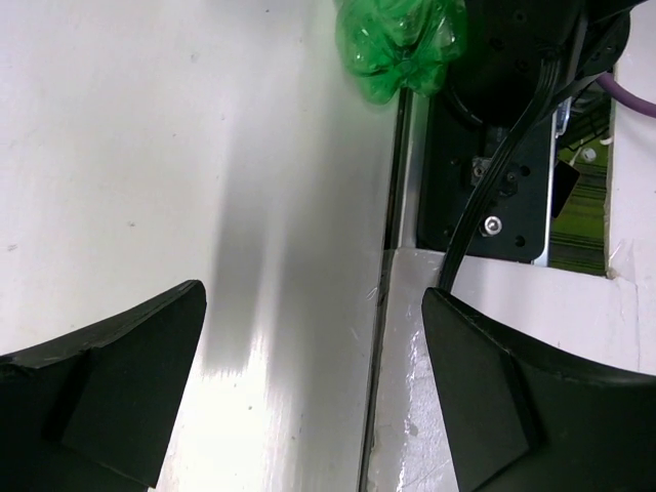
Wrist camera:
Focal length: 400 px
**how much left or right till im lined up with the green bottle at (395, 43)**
1.5 inches right.

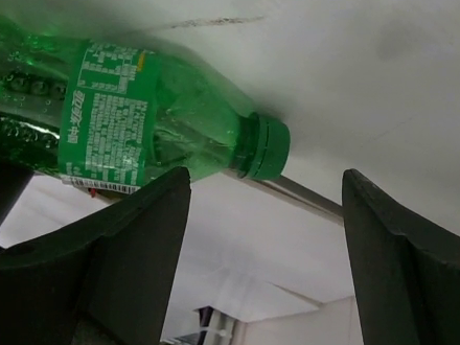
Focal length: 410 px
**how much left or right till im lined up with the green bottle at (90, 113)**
2.6 inches left.

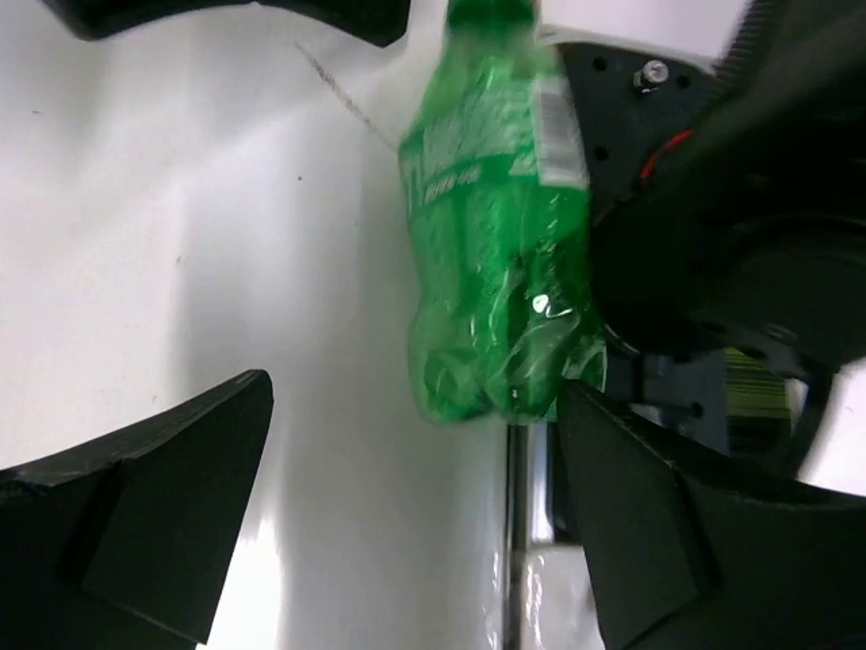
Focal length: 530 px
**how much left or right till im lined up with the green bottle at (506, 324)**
1.0 inches right.

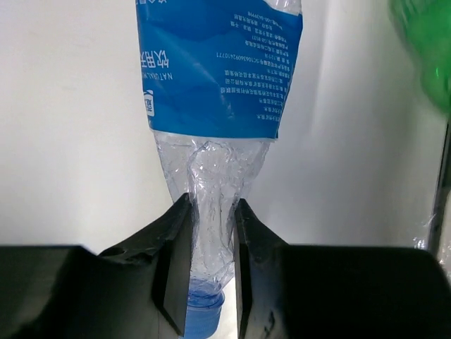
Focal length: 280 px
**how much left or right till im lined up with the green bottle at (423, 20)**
5.9 inches right.

